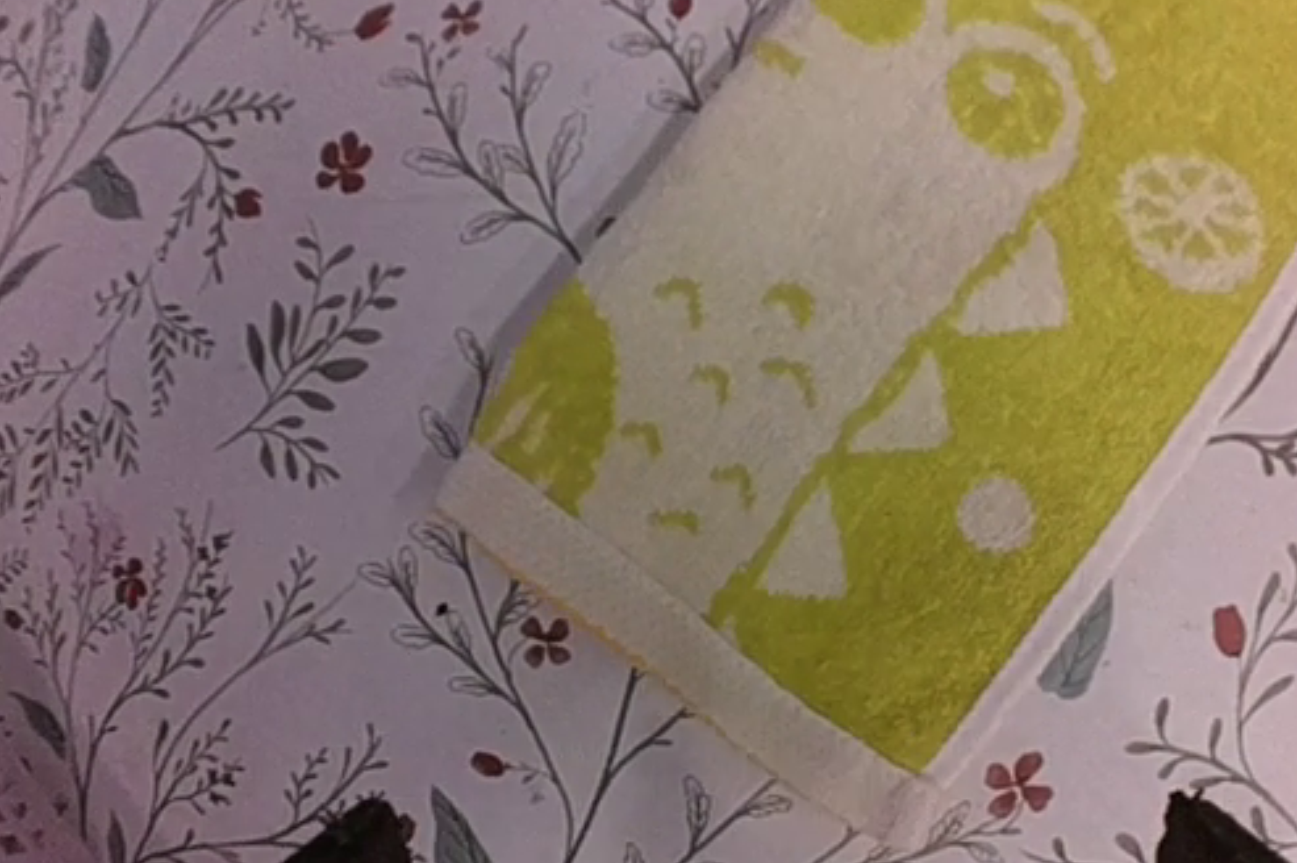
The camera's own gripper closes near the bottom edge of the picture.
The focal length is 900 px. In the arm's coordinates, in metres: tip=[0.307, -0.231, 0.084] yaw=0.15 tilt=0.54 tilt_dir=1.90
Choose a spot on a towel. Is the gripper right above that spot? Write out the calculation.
Towel: pixel (845, 422)
Spot straight below the gripper: (824, 713)
Error right in the image ≈ 0.004 m
Error up in the image ≈ 0.055 m
Image right, in the arm's axes = (cos(yaw), sin(yaw)) = (cos(0.15), sin(0.15)) = (0.989, 0.149)
Image up, in the arm's axes = (-sin(yaw), cos(yaw)) = (-0.149, 0.989)
Move = error right * image right + error up * image up = 0.004 * (0.989, 0.149) + 0.055 * (-0.149, 0.989) = (-0.004, 0.055) m
Target = tip + move = (0.307, -0.231) + (-0.004, 0.055) = (0.303, -0.176) m
Length of the move = sqrt((-0.004)^2 + 0.055^2) = 0.055 m
Lined up (within 0.02 m)? 0.055 >= 0.02, so no
